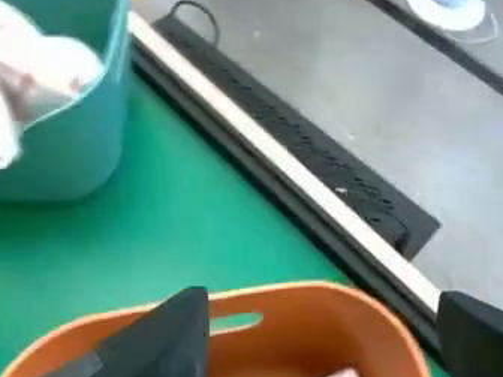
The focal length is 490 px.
the orange basket near (327, 329) depth from viewpoint (cm)	26.2
gripper-frame vertical shift to the orange basket near (327, 329) (cm; count down as positive)	8.9
